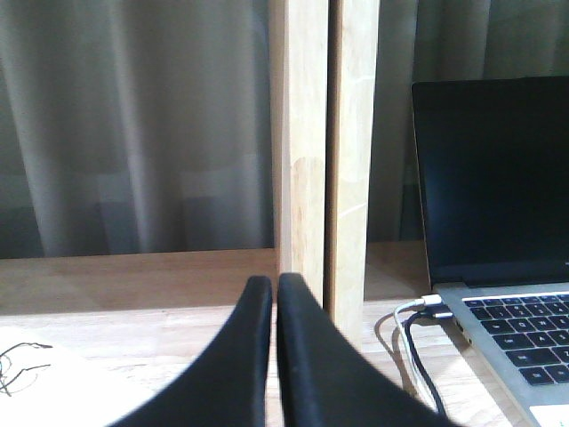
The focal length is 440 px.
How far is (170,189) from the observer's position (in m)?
0.61

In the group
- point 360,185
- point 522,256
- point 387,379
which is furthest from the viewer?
point 522,256

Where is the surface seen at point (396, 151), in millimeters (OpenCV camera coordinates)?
(162, -58, 587)

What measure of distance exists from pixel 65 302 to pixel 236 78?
32.9 centimetres

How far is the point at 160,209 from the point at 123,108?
143 millimetres

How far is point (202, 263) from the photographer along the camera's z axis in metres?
0.54

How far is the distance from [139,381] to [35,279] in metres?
0.23

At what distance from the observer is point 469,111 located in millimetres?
473

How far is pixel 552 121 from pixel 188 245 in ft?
1.55

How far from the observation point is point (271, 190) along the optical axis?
61.1cm

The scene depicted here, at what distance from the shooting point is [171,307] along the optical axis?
1.477 feet

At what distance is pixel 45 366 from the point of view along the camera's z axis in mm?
371

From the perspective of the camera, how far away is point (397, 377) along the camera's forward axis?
353mm

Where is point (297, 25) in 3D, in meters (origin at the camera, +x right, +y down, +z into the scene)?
(0.011, -0.079, 0.206)

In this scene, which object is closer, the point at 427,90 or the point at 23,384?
the point at 23,384

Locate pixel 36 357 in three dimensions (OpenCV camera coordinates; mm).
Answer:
(-205, 139, 382)

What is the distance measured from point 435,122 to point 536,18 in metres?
0.25

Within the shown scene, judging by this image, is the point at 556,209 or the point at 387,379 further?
the point at 556,209

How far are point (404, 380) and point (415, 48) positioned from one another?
407mm

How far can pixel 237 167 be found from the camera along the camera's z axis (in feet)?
1.98

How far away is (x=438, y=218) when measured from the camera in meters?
0.46

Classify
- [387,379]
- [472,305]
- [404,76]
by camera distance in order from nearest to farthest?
1. [387,379]
2. [472,305]
3. [404,76]

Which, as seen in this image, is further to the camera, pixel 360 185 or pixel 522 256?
pixel 522 256
